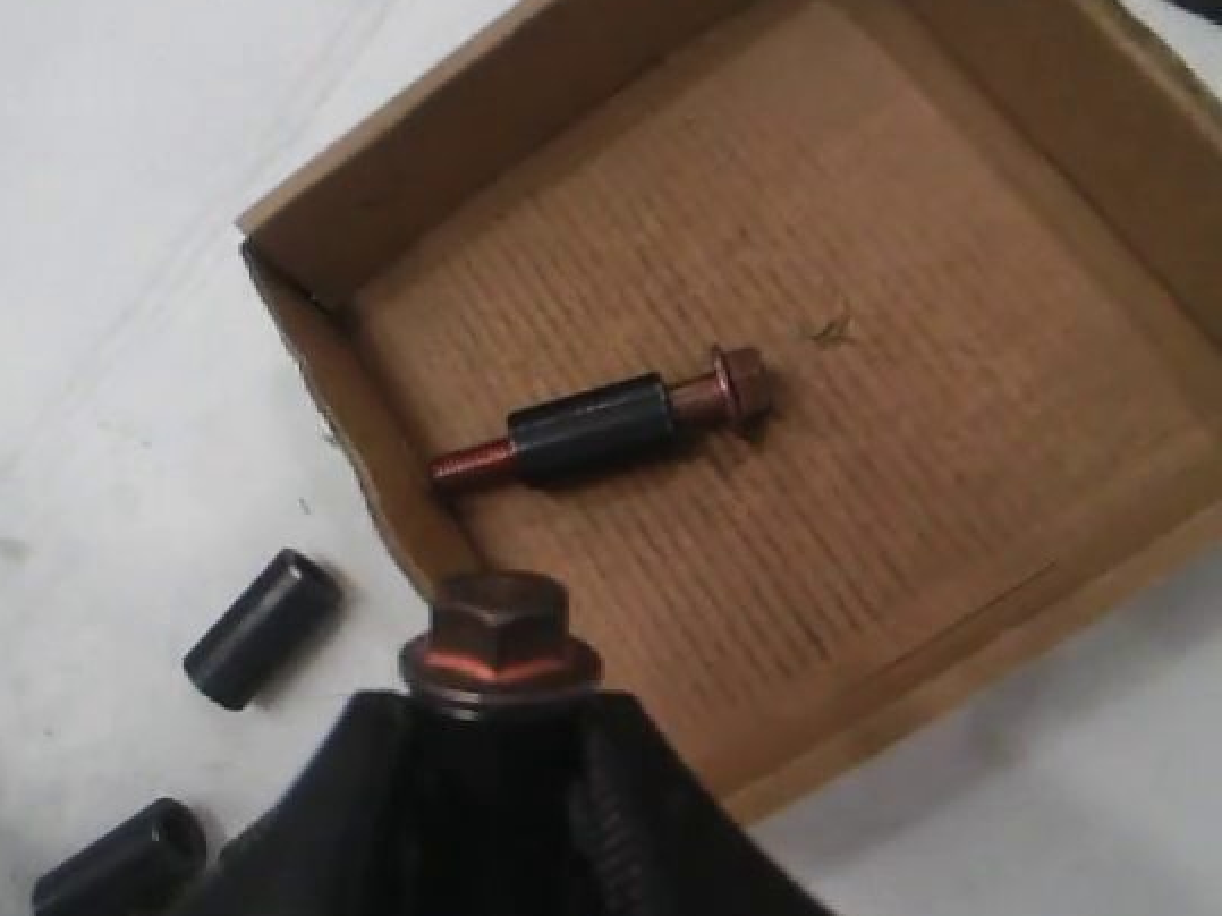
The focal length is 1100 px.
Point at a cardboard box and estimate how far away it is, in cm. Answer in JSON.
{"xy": [669, 164], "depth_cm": 25.6}
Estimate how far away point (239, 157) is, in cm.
28.7
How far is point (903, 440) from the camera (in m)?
0.232
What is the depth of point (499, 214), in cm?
26.3
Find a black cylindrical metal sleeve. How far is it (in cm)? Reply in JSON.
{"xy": [130, 871], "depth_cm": 24.0}
